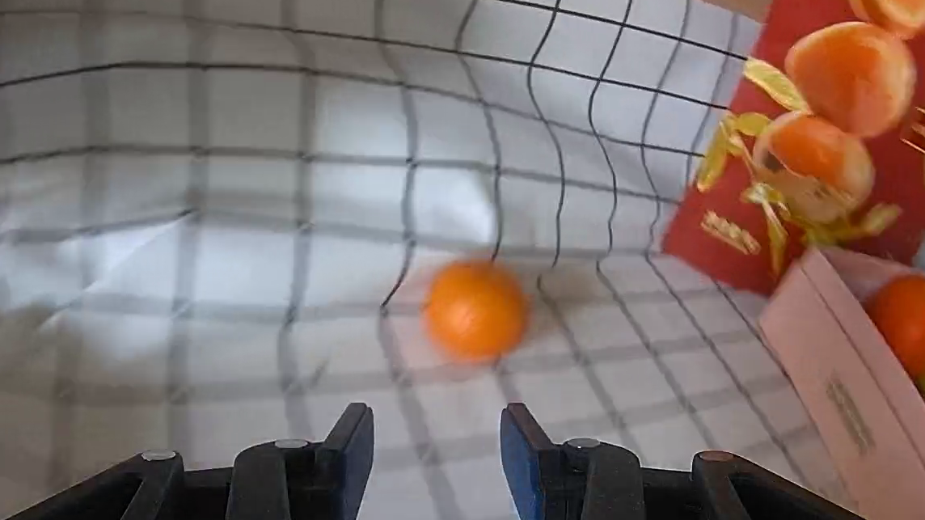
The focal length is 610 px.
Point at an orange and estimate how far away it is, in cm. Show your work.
Pixel: (474, 308)
Edge pixels: (423, 310), (527, 310)
Size in the image = 527 - 423 = 104 px
Actual size ≈ 4.5 cm
Distance from the camera = focal length · actual size / size in the image = 610 · 4.5 / 104 = 26.4 cm
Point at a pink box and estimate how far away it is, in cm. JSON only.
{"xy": [897, 465], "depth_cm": 22.6}
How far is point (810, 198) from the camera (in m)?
0.324
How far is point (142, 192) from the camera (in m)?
0.232
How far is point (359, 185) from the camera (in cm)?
26.2
